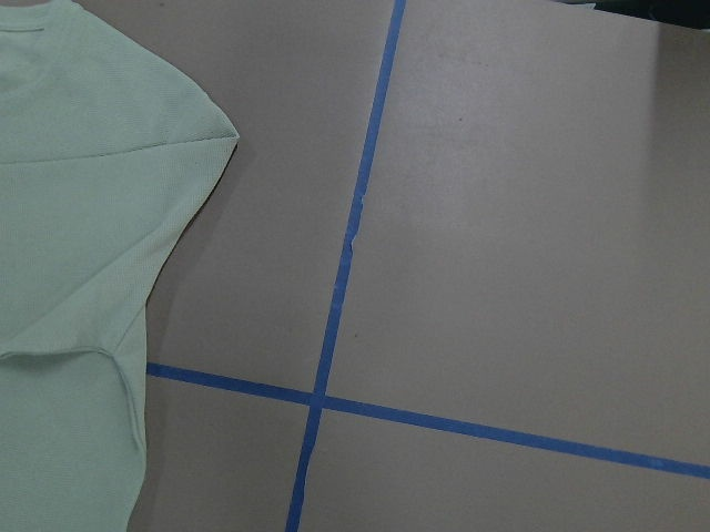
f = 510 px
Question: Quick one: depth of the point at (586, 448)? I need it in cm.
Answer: 41.7cm.

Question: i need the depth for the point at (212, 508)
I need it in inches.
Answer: 15.6in.

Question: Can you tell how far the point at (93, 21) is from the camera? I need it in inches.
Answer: 18.3in.

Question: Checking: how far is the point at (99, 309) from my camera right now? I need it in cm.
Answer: 41.9cm.

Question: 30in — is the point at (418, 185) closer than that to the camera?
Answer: Yes.

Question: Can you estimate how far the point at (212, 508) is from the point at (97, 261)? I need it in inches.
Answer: 8.7in.

